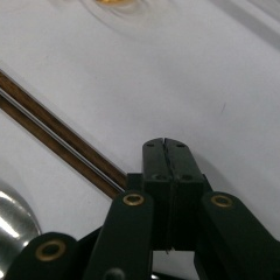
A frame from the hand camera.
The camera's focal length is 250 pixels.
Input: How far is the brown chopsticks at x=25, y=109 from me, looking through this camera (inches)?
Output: 4.8 in
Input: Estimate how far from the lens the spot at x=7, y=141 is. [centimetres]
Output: 11.8 cm
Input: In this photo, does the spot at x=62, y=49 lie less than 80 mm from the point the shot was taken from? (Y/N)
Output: N
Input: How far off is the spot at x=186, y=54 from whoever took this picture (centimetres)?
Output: 13.0 cm
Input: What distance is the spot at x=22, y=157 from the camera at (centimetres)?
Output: 11.5 cm
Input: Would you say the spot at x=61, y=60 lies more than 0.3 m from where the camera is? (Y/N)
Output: N
